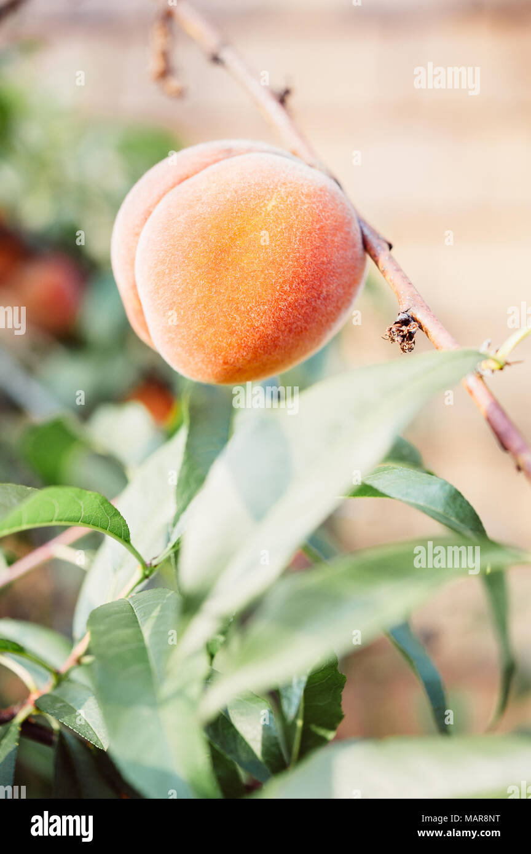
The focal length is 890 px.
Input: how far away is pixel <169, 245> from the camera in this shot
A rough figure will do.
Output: approx. 0.23 m
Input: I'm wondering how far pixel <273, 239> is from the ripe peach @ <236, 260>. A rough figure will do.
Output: approx. 0.01 m
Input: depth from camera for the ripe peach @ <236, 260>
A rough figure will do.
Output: approx. 0.23 m
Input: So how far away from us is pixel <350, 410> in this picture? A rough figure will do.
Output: approx. 0.17 m
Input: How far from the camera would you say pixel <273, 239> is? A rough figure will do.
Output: approx. 0.23 m
